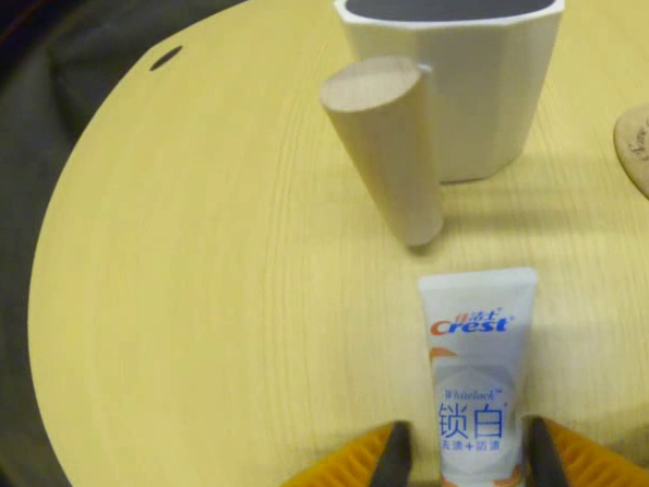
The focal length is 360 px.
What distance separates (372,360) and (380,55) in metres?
0.155

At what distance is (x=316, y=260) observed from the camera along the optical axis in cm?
19.2

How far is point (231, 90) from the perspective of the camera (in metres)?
0.300

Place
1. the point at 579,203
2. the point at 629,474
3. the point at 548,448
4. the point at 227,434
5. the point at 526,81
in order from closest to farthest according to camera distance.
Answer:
the point at 629,474
the point at 548,448
the point at 526,81
the point at 579,203
the point at 227,434

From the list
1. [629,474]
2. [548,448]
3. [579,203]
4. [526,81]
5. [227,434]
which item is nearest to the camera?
[629,474]

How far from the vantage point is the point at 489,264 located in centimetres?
15.6

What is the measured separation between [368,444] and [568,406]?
0.099 metres

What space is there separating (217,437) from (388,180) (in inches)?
7.62

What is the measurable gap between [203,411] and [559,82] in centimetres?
34.6

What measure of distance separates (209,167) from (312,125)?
0.290 feet

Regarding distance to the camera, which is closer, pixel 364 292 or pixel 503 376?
pixel 503 376

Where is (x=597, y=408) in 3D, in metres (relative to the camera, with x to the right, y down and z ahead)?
(0.123, 0.091, 0.108)

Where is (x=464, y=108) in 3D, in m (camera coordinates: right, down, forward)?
(0.052, -0.066, 0.127)

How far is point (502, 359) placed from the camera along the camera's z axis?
11.3 cm

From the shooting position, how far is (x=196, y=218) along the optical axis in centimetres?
24.3

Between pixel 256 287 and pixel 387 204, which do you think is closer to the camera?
pixel 387 204

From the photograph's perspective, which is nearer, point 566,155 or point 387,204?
point 387,204

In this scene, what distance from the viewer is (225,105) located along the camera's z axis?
0.291 meters

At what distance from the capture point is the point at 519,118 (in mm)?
136

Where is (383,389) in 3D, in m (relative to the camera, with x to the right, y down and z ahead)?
(0.024, 0.080, 0.154)

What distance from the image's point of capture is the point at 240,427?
0.577ft

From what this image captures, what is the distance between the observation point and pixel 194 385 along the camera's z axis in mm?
197

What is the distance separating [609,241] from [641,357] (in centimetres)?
7.4
